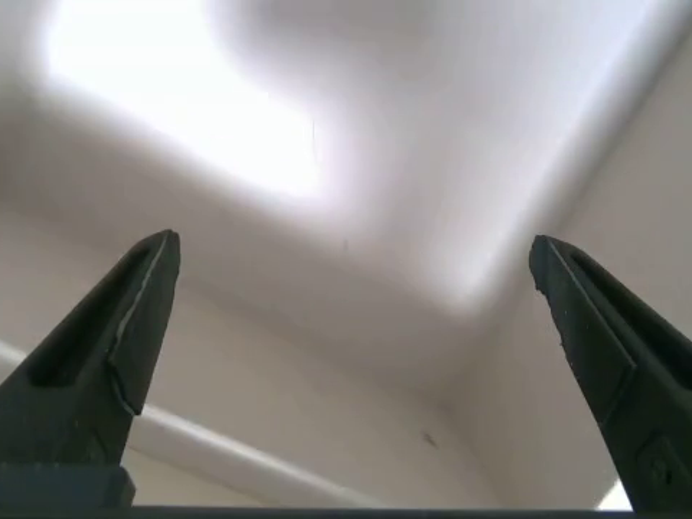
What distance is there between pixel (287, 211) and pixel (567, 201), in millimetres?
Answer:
Roughly 166 millimetres in a straight line.
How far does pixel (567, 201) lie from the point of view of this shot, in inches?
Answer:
Approximately 11.2 inches.
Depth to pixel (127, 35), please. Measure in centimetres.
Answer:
I'd estimate 25.5 centimetres.
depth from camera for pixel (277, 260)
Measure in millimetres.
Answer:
It's about 293 millimetres away.
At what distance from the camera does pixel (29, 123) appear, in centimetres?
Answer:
About 26.3 centimetres from the camera.
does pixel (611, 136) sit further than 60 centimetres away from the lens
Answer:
No
